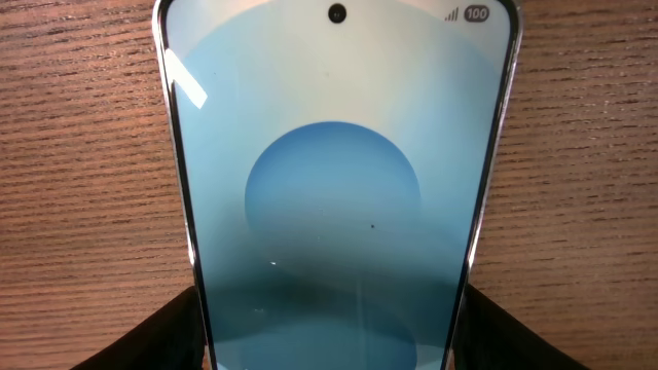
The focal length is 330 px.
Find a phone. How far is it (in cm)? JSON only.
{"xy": [336, 97], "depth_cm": 6.8}
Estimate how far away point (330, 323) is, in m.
0.089
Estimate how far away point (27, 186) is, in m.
0.085
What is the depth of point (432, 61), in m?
0.065
